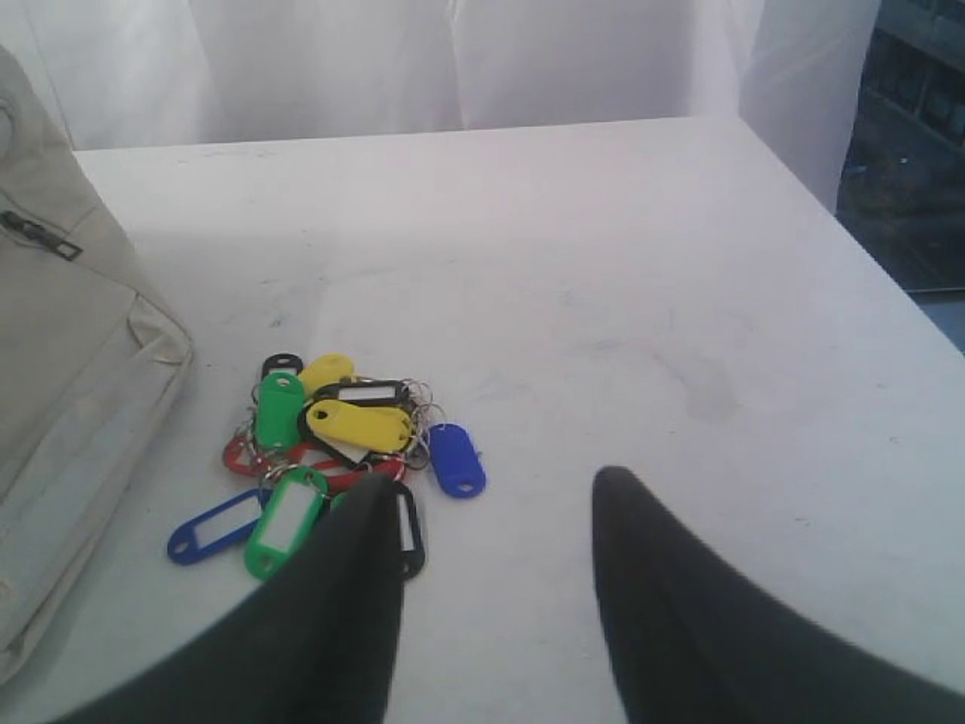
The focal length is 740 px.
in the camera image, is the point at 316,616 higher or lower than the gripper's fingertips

lower

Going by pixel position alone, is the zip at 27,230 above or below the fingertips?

above

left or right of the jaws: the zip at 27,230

left

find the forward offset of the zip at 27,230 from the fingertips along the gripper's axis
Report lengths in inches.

11.7 inches

